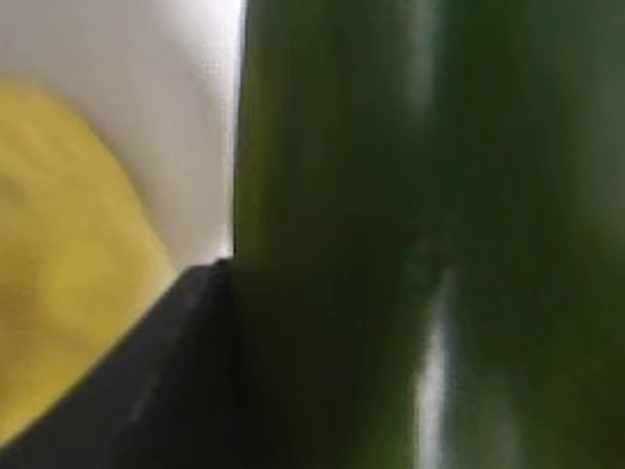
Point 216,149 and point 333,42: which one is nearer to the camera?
It looks like point 333,42 is nearer.
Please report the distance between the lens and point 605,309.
Roughly 10.5cm from the viewpoint.
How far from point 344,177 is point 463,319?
My estimate is 1.7cm.
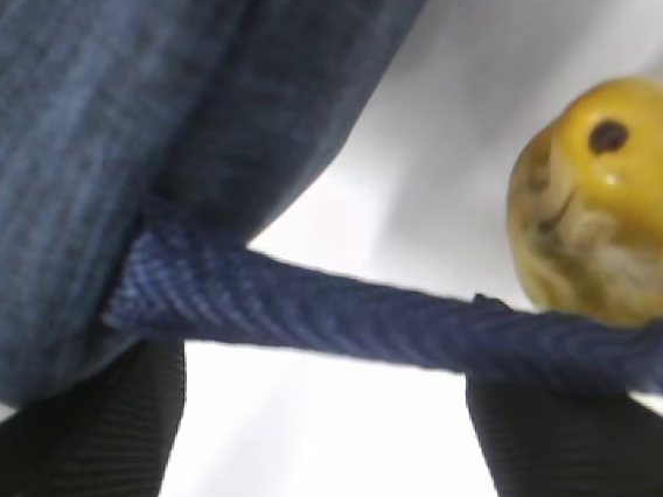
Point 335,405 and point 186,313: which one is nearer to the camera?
It looks like point 186,313 is nearer.
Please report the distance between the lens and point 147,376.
Roughly 9.7cm from the viewpoint.
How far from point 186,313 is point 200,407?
My estimate is 18.2cm.
